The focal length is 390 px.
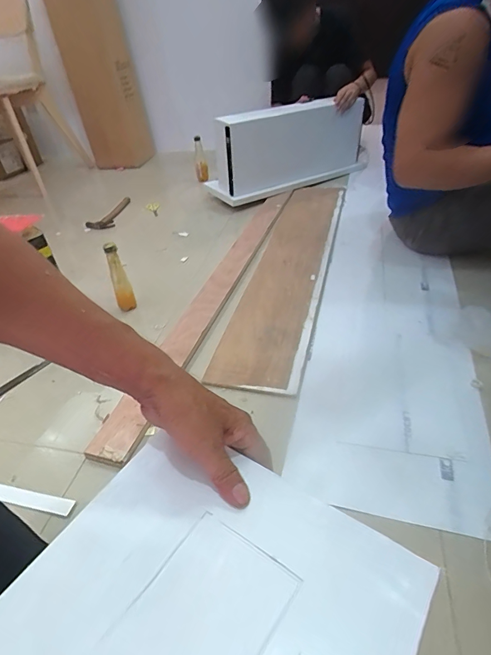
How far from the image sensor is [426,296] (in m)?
0.987

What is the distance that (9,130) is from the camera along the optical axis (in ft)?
6.563

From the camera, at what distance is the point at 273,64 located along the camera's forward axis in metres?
1.792

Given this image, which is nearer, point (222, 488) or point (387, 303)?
point (222, 488)

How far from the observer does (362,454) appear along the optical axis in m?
0.671

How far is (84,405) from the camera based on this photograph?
2.869 feet

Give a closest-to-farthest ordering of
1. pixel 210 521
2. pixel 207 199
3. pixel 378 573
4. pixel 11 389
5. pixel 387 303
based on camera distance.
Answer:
pixel 378 573, pixel 210 521, pixel 11 389, pixel 387 303, pixel 207 199

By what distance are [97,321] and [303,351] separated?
1.976 feet

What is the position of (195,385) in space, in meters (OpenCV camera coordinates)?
(-0.044, 0.051, 0.340)

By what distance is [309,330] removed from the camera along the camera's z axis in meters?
0.920

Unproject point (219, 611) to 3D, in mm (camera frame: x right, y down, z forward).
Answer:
(-19, 199, 271)

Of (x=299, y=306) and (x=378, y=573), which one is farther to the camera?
(x=299, y=306)

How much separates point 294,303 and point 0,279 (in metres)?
0.783

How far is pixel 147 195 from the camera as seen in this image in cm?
207.2

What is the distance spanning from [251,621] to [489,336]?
2.461 ft

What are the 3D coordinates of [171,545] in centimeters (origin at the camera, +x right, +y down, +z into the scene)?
(-5.9, 17.3, 30.8)

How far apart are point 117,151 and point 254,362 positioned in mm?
1730

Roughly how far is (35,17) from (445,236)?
211.3cm

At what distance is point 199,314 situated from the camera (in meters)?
1.011

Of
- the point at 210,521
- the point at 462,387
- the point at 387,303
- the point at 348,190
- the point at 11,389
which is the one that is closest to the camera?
the point at 210,521

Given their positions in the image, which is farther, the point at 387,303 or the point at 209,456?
the point at 387,303

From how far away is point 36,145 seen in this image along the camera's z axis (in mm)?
2239

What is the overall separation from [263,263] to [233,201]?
1.440 ft
